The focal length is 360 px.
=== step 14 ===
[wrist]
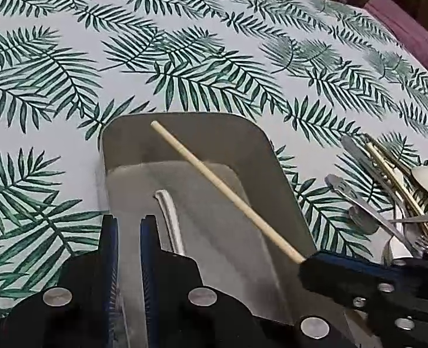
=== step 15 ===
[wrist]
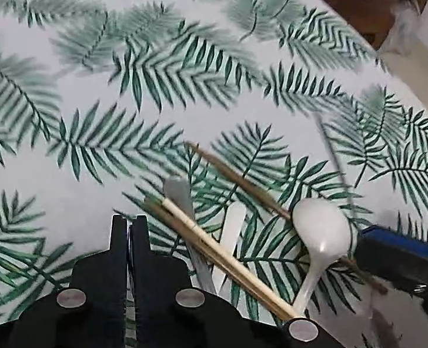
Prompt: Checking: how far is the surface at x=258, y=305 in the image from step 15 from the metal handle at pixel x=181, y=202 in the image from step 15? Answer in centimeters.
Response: 9.3

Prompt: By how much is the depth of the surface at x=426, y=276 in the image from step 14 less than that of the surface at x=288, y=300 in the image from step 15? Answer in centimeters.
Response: 8.5

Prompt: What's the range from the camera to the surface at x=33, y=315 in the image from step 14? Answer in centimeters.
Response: 7.0

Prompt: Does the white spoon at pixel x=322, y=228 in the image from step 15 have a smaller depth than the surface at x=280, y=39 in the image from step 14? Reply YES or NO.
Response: YES

